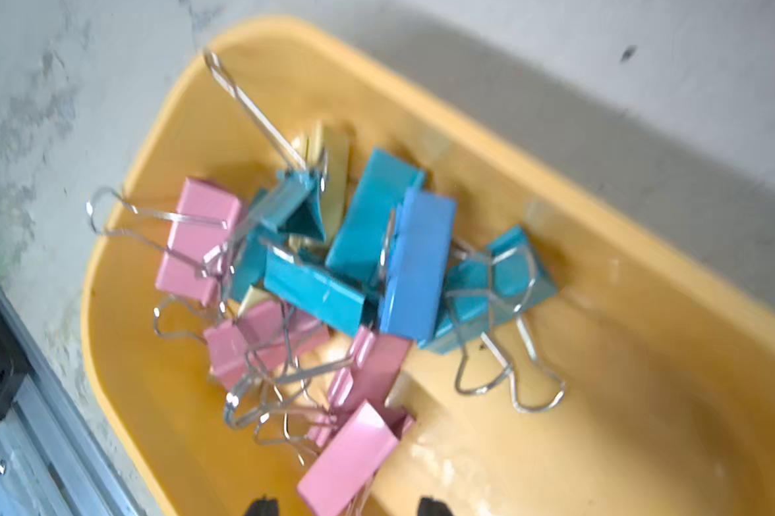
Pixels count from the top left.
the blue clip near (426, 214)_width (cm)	2.1
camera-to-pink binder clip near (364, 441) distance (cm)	17.7
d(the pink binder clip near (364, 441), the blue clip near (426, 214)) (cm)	8.7
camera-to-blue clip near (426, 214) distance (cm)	16.1
